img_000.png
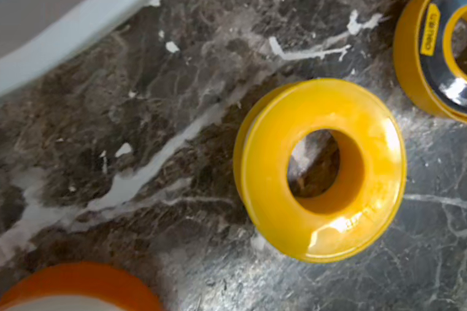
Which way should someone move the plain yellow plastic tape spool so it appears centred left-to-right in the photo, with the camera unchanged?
left
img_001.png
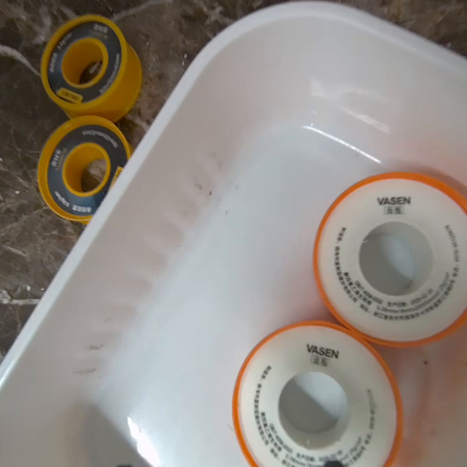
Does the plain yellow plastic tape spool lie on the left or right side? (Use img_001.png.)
left
